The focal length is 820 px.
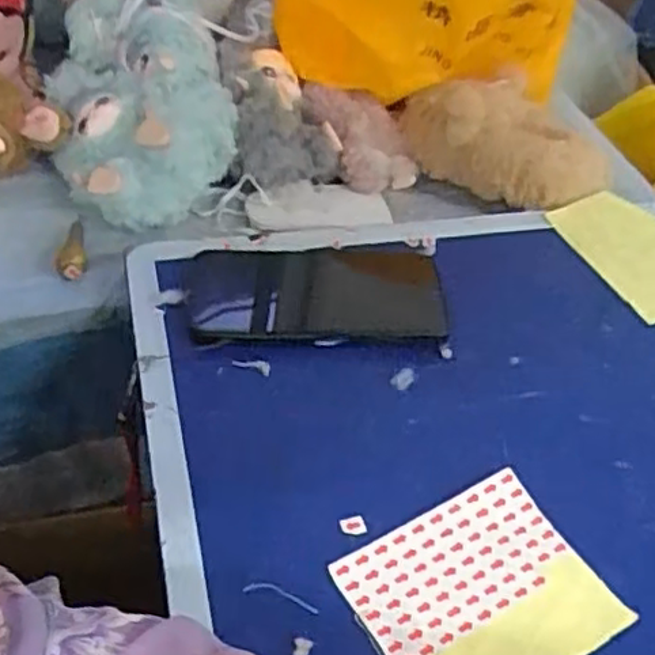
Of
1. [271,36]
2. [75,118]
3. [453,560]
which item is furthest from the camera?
[271,36]

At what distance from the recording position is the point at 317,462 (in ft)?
1.502

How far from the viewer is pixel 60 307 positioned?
1.789 feet

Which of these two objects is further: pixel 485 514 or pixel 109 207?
pixel 109 207

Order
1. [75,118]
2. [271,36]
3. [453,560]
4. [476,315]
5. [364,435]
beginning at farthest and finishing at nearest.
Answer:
[271,36]
[75,118]
[476,315]
[364,435]
[453,560]

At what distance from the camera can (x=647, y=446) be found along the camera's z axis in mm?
492

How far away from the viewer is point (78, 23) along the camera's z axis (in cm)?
69.5

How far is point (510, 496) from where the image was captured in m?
0.453

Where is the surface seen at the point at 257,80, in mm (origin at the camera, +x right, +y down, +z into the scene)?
(-56, -196, 663)

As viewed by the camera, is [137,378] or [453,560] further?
[137,378]

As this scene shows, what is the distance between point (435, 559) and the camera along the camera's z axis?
1.388 ft

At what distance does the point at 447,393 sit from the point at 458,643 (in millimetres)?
157

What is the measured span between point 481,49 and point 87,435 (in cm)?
42.4

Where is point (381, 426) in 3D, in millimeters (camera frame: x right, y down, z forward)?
(31, 57, 479)

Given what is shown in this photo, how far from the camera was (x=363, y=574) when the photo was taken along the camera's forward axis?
0.412 m

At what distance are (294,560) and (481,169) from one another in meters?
0.375

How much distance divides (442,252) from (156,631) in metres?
0.358

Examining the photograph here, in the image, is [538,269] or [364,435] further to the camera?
[538,269]

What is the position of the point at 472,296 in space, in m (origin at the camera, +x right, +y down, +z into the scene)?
(0.098, -0.020, 0.564)

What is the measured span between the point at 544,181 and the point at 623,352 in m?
0.160

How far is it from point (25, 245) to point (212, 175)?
0.478 ft

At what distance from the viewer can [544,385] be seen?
0.519 meters

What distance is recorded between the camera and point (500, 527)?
442 millimetres
